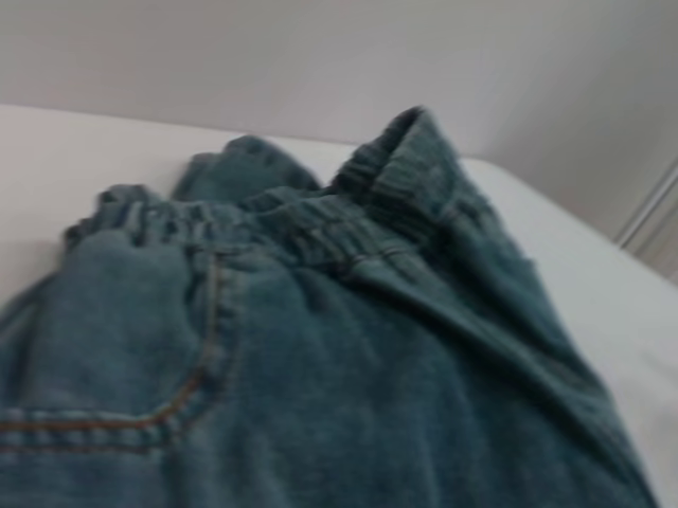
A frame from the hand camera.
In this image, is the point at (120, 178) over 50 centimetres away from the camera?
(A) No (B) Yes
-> (A) No
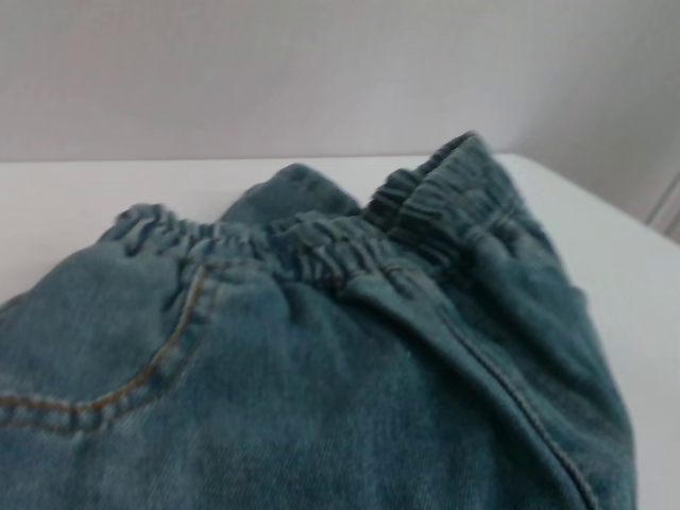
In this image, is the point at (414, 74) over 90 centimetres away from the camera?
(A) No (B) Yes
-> (A) No
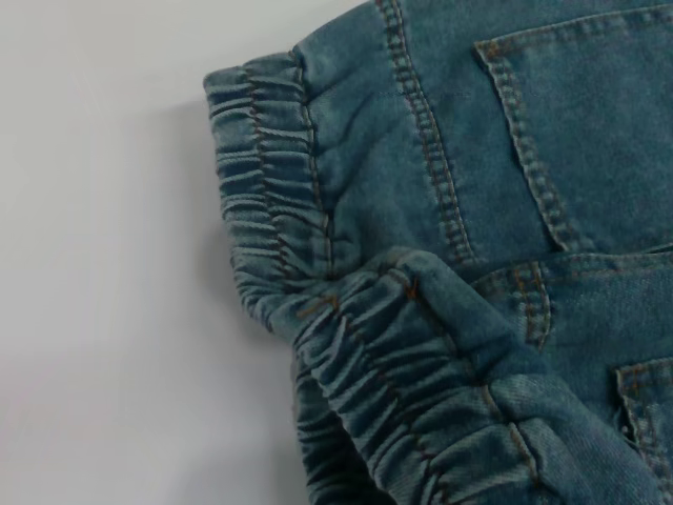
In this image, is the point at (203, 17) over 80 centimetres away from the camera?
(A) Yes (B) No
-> (B) No
